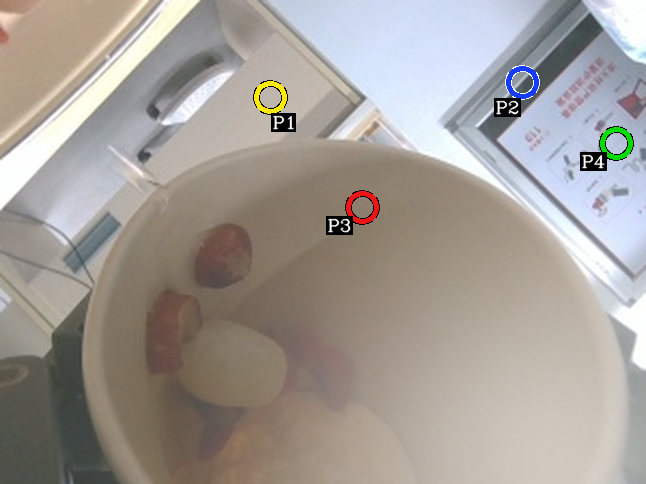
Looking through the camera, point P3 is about 0.1 m away.
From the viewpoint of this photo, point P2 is 1.5 m away.
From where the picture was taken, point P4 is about 1.5 m away.
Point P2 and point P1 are 0.8 m apart.
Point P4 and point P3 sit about 1.6 m from each other.
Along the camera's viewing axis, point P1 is 1.4 m out.
